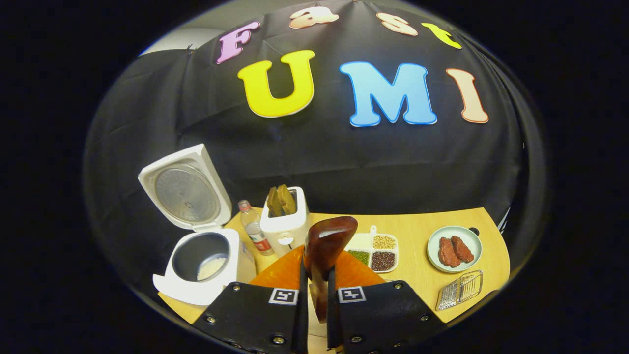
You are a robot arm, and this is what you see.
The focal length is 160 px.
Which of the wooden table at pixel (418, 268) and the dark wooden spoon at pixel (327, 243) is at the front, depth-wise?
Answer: The dark wooden spoon.
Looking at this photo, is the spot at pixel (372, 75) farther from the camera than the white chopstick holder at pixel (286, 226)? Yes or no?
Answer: Yes.
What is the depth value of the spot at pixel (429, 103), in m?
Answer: About 0.411 m.
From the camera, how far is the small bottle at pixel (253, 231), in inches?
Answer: About 14.9 in.
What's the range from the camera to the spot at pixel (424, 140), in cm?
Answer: About 48.1 cm.
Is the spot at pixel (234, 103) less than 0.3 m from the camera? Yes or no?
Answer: No.
